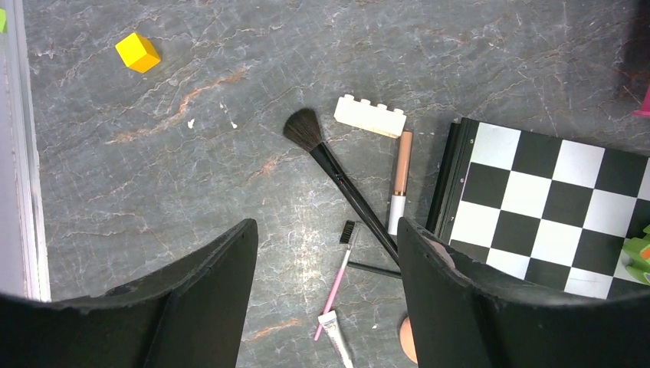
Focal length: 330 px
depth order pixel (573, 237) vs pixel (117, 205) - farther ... pixel (117, 205)
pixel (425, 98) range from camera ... 32.8 cm
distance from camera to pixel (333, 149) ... 33.9 cm
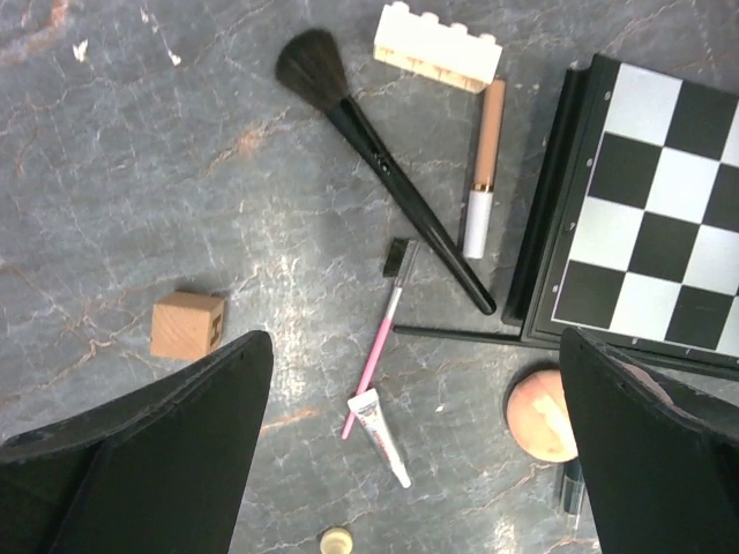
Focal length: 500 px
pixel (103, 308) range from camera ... 30.7 cm
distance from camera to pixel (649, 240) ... 26.5 cm
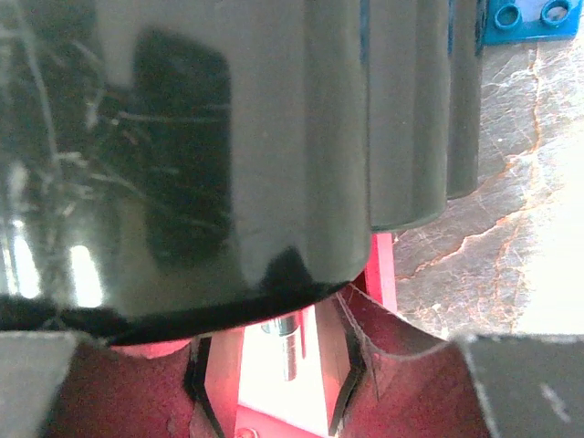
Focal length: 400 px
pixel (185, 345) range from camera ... 6.6 cm
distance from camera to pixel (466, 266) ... 19.1 cm
